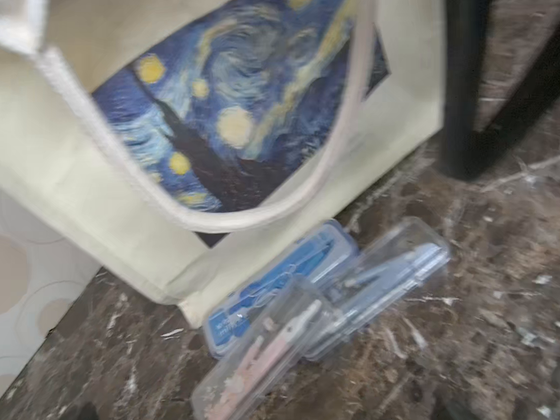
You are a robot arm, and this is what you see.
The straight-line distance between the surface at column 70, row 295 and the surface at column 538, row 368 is fifty-four centimetres.
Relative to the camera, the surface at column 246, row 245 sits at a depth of thirty-two centimetres.
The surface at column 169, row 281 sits twenty-eight centimetres from the camera.
